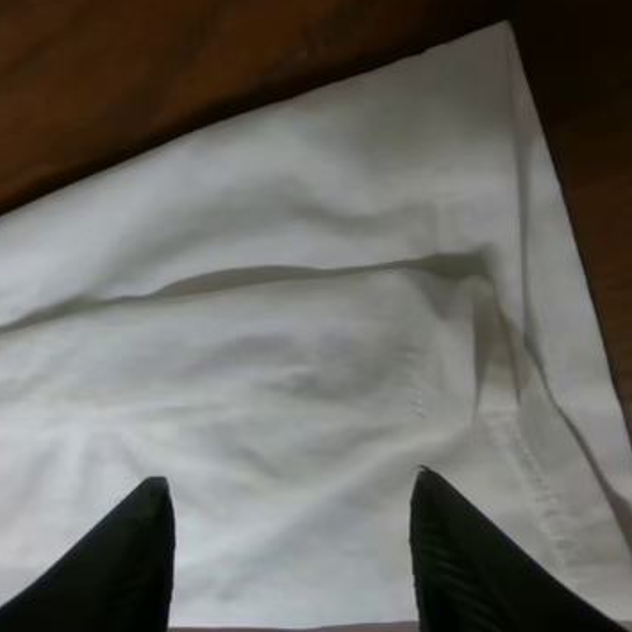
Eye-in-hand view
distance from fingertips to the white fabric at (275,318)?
about 9.6 cm
